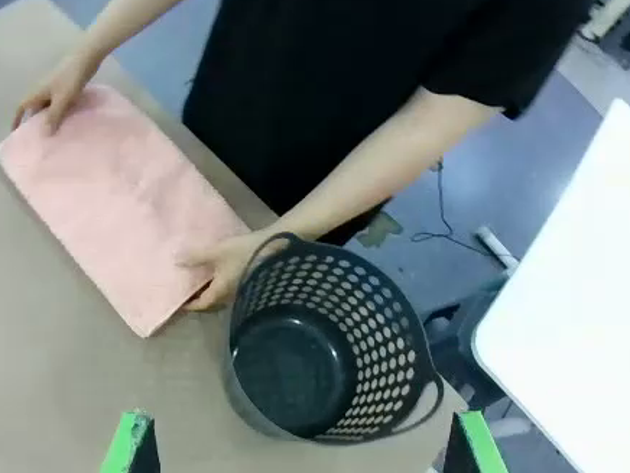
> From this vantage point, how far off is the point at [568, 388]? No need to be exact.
Approximately 93 centimetres.
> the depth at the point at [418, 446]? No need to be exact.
Approximately 77 centimetres.
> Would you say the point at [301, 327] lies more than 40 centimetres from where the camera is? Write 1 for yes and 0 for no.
1
